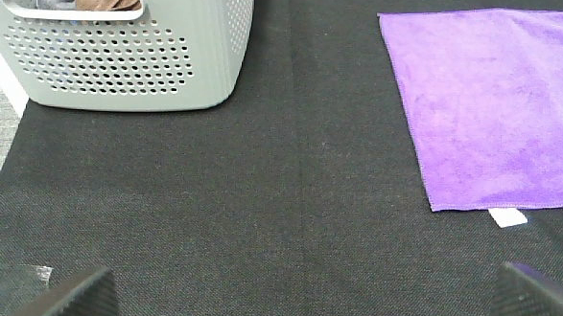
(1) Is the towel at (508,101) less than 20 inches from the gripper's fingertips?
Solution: yes
